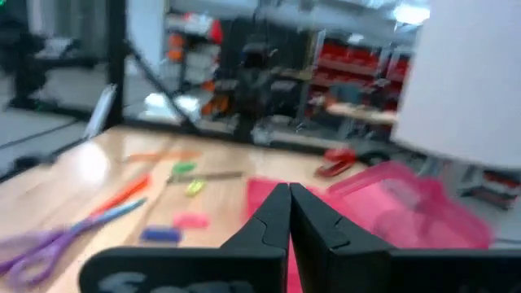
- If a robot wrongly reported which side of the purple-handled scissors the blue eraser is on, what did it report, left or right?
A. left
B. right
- A
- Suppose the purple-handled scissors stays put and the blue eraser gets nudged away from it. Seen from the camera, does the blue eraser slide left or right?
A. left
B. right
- B
